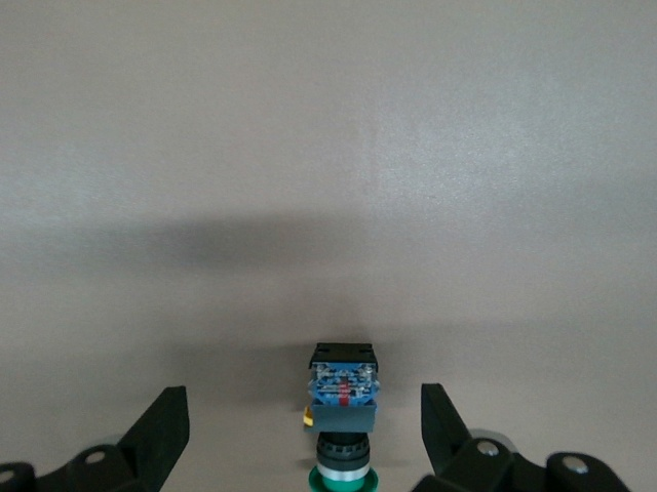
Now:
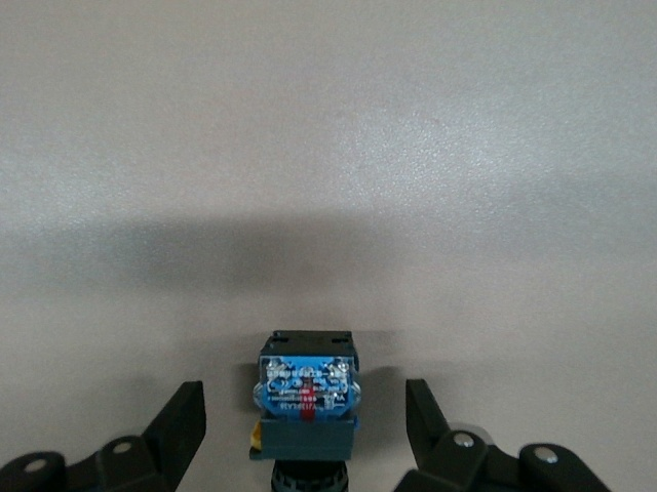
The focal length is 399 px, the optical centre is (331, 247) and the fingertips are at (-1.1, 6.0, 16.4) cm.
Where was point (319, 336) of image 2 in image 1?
[350, 347]
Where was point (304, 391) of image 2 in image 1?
[342, 385]
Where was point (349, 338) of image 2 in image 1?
[371, 349]
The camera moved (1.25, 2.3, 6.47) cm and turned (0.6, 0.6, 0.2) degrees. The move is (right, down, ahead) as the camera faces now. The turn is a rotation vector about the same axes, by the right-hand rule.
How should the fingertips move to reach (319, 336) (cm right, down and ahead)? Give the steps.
In image 1: (350, 347)
Lens distortion: small
Corrected for the turn = (350, 347) rotated by (-0.6, -0.6, -0.2) degrees = (346, 351)
Disparity in x = 346 - 319 = 27 px
Pixels from centre = 346 - 331 = 15 px
Depth = (focal length × move right - pixels from centre × move ahead) / disparity = (399 × 1.25 - 15 × 6.47) / 27 = (498.75 - 97.05) / 27 = 401.7 / 27 = 14.9 cm
Right of the camera = (x - centre x) × depth / focal length = (319 - 331) × 14.9 / 399 = -0.4 cm
Down from the camera = (y - centre y) × depth / focal length = (336 - 247) × 14.9 / 399 = 3.3 cm
Offset = (right, down, depth) - fingertips = (-0.4, 3.3, 14.9) - (-1.1, 6.0, 16.4) = (0.7, -2.7, -1.5) cm
If I closed now, would that point be between the fingertips? no
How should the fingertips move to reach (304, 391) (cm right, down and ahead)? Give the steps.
In image 1: (342, 385)
Lens distortion: small
Corrected for the turn = (342, 385) rotated by (-0.6, -0.6, -0.2) degrees = (338, 390)
Disparity in x = 338 - 304 = 34 px
Pixels from centre = 338 - 331 = 7 px
Depth = (focal length × move right - pixels from centre × move ahead) / disparity = (399 × 1.25 - 7 × 6.47) / 34 = (498.75 - 45.29) / 34 = 453.46 / 34 = 13.3 cm
Right of the camera = (x - centre x) × depth / focal length = (304 - 331) × 13.3 / 399 = -0.9 cm
Down from the camera = (y - centre y) × depth / focal length = (391 - 247) × 13.3 / 399 = 4.8 cm
Offset = (right, down, depth) - fingertips = (-0.9, 4.8, 13.3) - (-1.1, 6.0, 16.4) = (0.2, -1.2, -3.1) cm
If I closed now, would that point be between the fingertips? maybe
